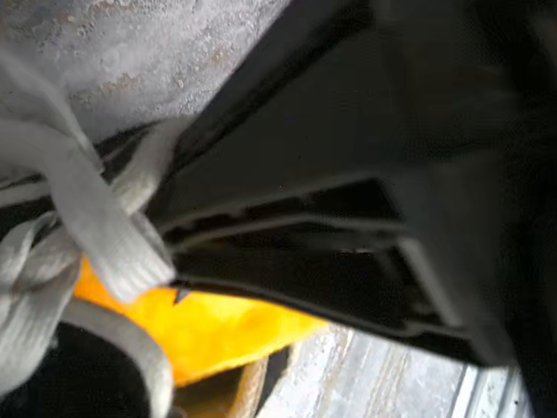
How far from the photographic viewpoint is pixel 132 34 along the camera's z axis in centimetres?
19.7

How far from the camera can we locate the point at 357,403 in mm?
284

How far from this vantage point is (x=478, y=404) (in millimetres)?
356

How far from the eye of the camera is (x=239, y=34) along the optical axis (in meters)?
0.236

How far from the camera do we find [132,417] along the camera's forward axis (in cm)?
9.0

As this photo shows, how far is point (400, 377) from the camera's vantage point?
1.010ft

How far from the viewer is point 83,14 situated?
0.597 feet

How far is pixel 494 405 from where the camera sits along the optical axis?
0.367 meters
